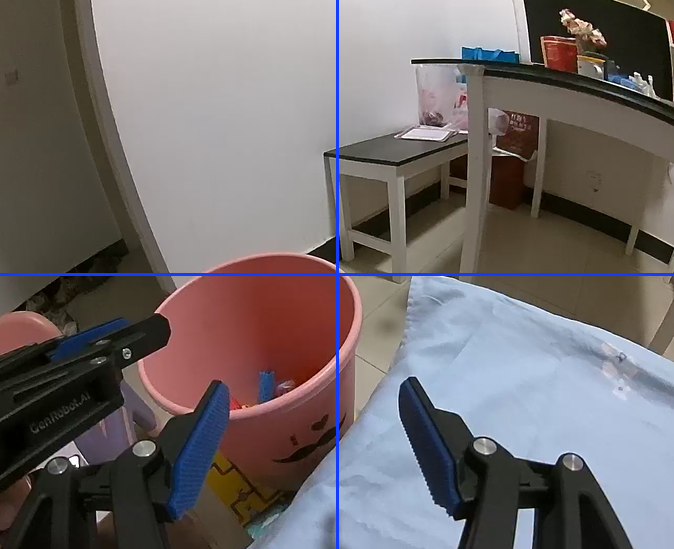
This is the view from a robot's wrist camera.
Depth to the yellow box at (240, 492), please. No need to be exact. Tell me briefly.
Maybe 341 millimeters.
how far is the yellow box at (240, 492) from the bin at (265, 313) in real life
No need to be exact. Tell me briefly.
About 247 millimeters, straight-line.
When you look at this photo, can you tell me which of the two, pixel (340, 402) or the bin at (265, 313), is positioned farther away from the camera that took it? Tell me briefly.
The bin at (265, 313), I'd say.
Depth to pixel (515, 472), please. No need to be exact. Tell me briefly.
Roughly 60 millimeters.
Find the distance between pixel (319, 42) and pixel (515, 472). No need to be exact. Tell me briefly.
Around 1179 millimeters.
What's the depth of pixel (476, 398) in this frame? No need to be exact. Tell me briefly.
Depth: 222 millimeters.
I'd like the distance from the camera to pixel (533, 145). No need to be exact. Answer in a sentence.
That's 1328 millimeters.
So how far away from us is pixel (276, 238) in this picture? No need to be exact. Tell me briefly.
1053 millimeters or so.
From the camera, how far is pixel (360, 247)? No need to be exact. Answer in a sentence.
I'd say 1371 millimeters.
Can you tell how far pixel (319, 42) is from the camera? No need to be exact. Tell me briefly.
Roughly 886 millimeters from the viewpoint.
